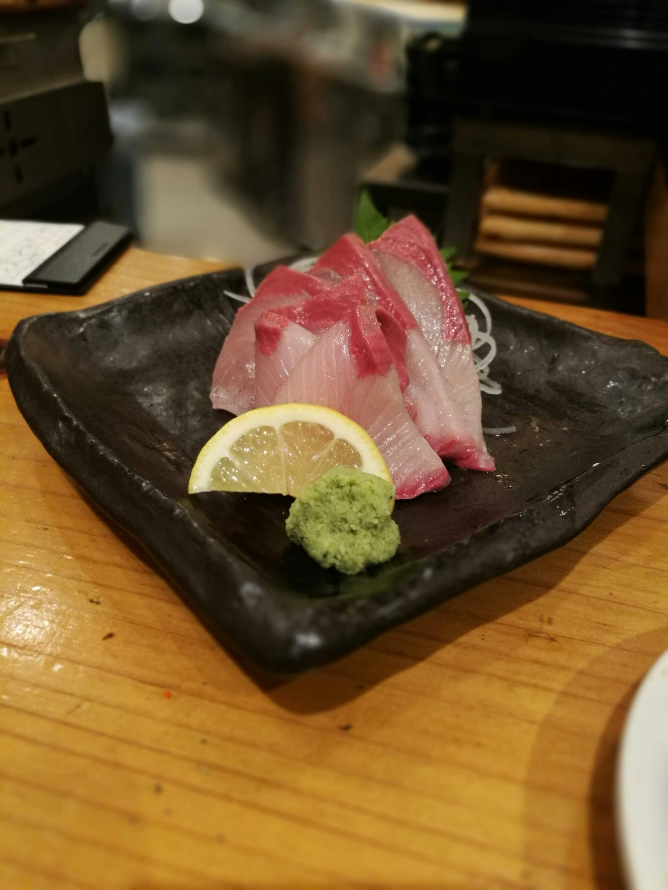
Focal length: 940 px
1. From the camera's point of view, which is nearer: the lemon slice at column 282, row 450 or the raw fish slice at column 436, row 319?
The lemon slice
2. What's the overall length of the raw fish slice at column 436, row 319? A rough figure will do.
About 0.09 m
3. Let's figure out how wide the green wasabi is. A rough figure will do.
About 0.03 m
